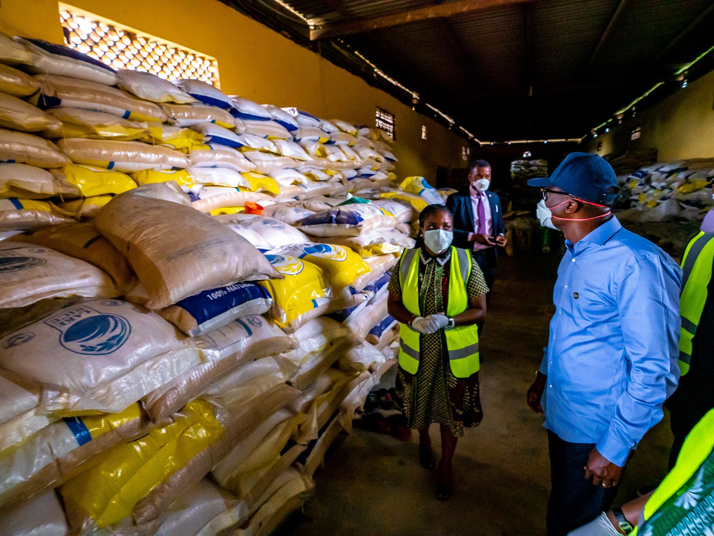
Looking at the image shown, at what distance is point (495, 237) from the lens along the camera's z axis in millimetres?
3188

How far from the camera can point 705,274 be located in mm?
1621

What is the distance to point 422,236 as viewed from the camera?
194 cm

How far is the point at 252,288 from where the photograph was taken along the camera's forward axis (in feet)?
5.13

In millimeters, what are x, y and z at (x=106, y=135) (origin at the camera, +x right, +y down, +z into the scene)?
(-1503, -793, 1991)

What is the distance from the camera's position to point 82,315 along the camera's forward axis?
1.12 meters

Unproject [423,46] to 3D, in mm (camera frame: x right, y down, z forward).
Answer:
(1159, -3908, 6049)

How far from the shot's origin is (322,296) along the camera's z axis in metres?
2.03

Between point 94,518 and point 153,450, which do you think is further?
point 153,450

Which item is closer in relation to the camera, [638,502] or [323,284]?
[638,502]

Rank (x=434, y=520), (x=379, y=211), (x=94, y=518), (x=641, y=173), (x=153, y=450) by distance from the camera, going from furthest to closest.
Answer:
(x=641, y=173) > (x=379, y=211) > (x=434, y=520) > (x=153, y=450) > (x=94, y=518)

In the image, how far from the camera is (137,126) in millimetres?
2121

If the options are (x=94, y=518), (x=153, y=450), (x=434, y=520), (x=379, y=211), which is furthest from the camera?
(x=379, y=211)

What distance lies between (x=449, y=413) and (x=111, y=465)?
60.6 inches

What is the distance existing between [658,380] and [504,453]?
1.46 m

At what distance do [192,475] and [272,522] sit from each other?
0.61 m

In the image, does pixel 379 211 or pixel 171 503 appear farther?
pixel 379 211

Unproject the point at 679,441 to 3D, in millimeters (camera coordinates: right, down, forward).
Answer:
(1586, 854, 1731)

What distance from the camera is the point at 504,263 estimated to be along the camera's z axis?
7650 millimetres

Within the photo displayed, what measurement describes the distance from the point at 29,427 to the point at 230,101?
9.14 feet

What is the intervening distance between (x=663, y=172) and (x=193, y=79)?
769 cm

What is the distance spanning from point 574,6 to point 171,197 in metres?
5.98

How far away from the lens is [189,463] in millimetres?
1228
